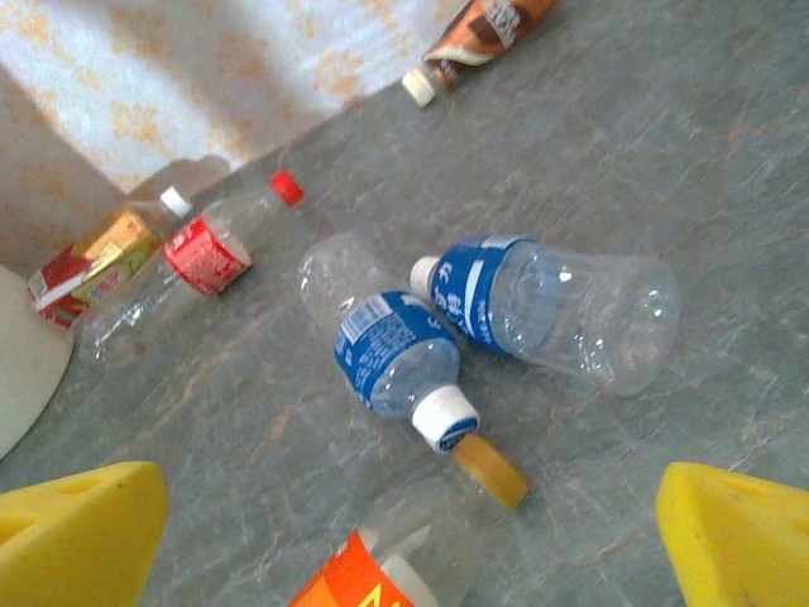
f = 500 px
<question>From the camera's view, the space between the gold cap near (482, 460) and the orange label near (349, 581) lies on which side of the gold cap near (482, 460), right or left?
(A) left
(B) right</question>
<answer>(A) left</answer>
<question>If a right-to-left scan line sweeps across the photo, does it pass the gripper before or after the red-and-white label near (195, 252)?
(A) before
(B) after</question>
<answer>(A) before</answer>
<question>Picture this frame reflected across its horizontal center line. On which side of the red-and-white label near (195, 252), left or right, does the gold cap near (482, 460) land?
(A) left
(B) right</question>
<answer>(B) right</answer>
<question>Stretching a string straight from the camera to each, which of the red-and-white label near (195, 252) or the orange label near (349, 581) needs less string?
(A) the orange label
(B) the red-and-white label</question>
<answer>(A) the orange label</answer>
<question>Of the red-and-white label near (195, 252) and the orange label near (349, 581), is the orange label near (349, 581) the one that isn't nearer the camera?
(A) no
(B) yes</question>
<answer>(A) no</answer>
